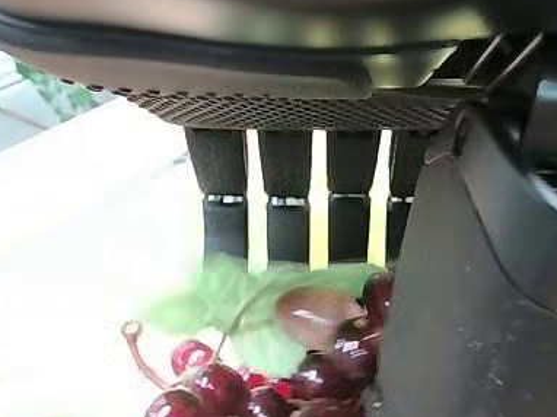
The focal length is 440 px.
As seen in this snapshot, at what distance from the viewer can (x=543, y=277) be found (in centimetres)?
5.1

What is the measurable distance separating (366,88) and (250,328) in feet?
0.315

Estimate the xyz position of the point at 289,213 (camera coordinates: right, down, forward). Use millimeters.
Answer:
(4, 2, 146)

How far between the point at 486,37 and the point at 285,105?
0.042 meters

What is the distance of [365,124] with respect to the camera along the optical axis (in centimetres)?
10.1

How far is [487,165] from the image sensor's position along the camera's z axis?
0.186 feet

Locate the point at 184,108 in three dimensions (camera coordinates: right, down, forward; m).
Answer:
(-0.019, -0.020, 0.095)

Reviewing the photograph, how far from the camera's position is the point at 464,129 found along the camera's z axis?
0.205 feet

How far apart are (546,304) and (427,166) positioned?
28 mm

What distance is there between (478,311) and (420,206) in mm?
21

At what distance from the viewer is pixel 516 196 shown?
2.05 inches

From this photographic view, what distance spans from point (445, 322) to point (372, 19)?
0.043 m

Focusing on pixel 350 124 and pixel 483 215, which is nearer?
pixel 483 215

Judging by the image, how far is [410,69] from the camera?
6.2 cm

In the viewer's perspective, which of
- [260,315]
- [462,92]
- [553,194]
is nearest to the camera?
[553,194]

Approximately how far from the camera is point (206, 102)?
3.46 inches

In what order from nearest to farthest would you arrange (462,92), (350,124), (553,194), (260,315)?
1. (553,194)
2. (462,92)
3. (350,124)
4. (260,315)

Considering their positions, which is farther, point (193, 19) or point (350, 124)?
point (350, 124)

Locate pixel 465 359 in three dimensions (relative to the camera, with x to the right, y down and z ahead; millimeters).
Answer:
(27, 22, 61)

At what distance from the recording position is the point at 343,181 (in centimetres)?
14.8

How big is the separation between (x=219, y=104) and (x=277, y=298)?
0.072 metres

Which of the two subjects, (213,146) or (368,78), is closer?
(368,78)

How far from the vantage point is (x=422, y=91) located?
0.251 feet
